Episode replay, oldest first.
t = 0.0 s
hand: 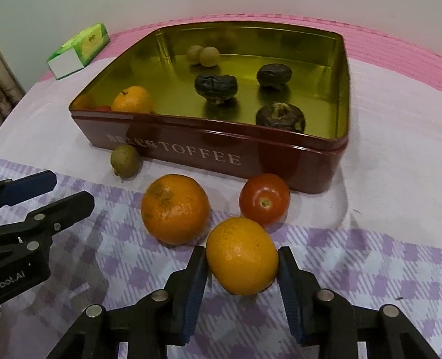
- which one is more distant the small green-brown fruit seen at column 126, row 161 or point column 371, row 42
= point column 371, row 42
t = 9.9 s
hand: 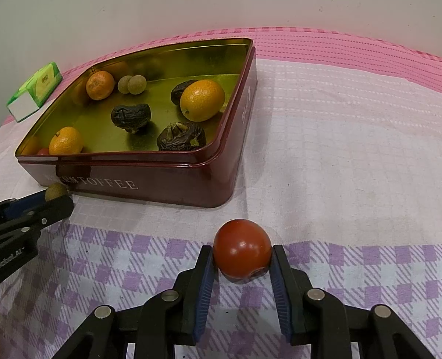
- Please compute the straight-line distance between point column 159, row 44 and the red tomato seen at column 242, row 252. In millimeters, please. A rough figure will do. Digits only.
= 435
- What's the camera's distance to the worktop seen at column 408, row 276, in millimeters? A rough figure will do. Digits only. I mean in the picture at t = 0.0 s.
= 99
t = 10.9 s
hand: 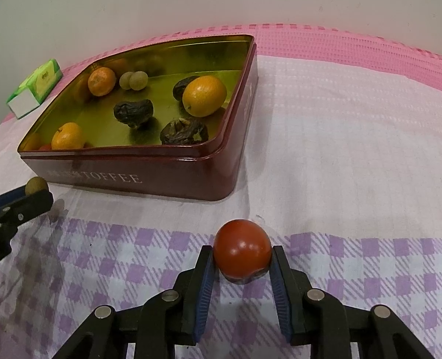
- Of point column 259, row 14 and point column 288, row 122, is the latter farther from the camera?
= no
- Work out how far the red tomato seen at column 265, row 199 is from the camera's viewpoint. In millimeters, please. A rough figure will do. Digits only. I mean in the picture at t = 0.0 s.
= 122
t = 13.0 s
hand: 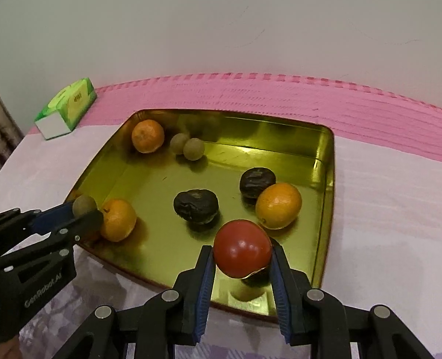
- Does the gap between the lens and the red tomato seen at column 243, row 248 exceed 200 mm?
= no
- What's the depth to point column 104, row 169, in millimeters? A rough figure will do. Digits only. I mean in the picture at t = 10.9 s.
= 148
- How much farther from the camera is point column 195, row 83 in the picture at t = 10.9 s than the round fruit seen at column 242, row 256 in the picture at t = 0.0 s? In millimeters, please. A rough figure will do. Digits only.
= 88
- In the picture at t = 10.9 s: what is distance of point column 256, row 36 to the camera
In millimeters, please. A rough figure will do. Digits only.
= 323
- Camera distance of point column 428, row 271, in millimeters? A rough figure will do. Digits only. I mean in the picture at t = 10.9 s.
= 94
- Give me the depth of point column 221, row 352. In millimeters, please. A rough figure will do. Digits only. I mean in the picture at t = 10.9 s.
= 96
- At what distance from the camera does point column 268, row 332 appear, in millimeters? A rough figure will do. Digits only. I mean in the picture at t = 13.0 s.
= 137
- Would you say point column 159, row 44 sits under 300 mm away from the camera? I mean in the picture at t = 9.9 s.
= no
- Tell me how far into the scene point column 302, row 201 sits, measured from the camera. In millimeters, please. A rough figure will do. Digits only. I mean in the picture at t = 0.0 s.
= 142
